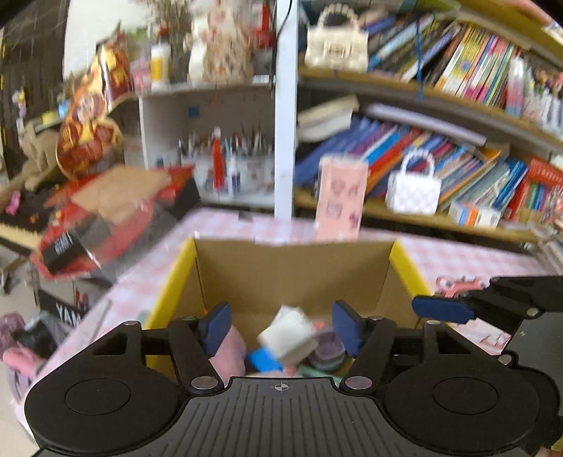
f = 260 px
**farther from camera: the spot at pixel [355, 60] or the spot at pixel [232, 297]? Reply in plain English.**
It would be the spot at pixel [355, 60].

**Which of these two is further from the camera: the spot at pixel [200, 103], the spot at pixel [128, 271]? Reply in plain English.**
Looks like the spot at pixel [200, 103].

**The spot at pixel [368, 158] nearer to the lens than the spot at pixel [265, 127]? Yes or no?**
yes

